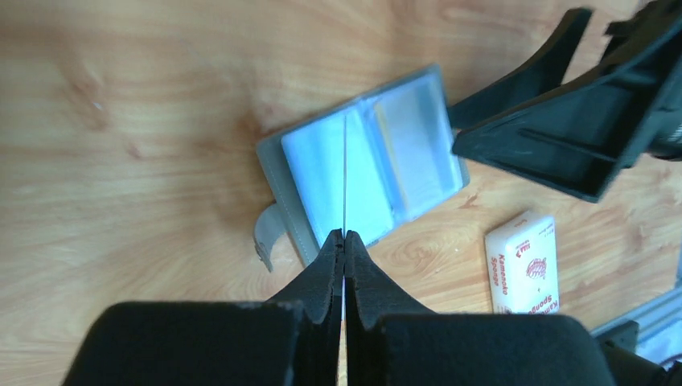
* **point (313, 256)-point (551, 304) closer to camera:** point (313, 256)
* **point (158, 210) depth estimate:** 19 cm
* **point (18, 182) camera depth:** 16 cm
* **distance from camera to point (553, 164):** 20 cm
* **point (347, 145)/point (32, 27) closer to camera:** point (32, 27)
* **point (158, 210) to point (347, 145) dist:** 12 cm
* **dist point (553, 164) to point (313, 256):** 16 cm
